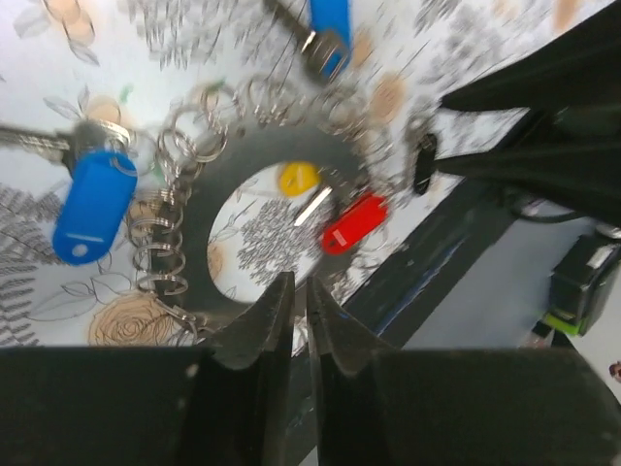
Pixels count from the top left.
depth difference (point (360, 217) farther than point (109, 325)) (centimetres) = 6
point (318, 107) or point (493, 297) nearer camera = point (318, 107)
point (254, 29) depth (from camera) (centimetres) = 16
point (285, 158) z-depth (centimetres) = 20
